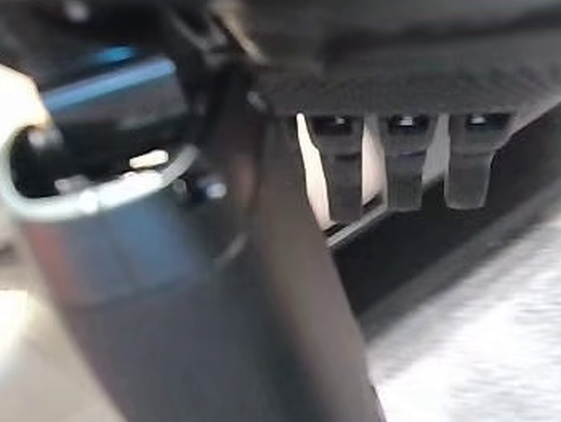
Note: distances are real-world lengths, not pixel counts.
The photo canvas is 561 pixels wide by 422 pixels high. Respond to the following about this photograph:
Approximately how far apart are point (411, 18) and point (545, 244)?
69.4cm

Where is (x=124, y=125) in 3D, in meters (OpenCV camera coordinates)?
(-0.020, -0.011, 0.069)

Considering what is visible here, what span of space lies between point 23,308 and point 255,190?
50.7cm

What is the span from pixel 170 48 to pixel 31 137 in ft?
0.078

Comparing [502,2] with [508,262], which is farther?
[508,262]

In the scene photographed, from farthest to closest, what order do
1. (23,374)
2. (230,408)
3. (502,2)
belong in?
(23,374) → (230,408) → (502,2)

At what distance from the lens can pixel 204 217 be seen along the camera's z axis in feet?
0.212

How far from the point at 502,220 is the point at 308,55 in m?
0.672

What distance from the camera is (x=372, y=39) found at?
61 millimetres

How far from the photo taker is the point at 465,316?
618 mm

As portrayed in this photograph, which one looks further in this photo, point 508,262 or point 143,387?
point 508,262

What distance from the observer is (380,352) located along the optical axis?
0.642 m

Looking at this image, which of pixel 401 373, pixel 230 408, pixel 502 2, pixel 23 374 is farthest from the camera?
pixel 401 373

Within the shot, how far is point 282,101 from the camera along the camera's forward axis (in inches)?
3.10

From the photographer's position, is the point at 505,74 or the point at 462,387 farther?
the point at 462,387

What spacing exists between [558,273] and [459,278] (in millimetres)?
135

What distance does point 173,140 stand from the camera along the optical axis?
0.223 feet

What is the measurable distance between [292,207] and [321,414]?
1.43 inches

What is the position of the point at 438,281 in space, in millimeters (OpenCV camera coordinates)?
(227, 102, 670)

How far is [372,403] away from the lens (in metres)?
0.097

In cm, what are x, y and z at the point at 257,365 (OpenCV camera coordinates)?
(-0.4, 2.4, 7.4)

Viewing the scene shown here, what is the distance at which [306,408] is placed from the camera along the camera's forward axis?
0.079m

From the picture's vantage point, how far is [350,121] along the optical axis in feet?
0.323
